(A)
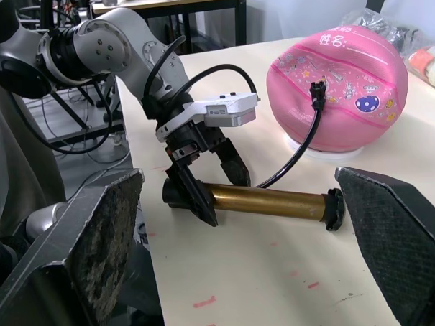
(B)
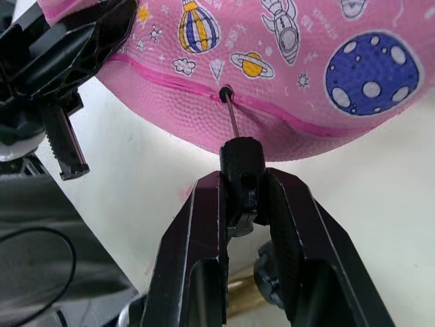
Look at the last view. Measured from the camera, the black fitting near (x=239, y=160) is 9.7 centimeters away.
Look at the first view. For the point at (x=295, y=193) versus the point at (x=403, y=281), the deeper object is the point at (x=295, y=193).
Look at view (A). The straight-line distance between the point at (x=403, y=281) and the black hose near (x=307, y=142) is 26.1 centimeters.
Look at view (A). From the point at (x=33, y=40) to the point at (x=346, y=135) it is 38.2 centimeters.
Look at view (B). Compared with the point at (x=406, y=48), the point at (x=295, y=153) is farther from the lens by 4.2 centimeters.
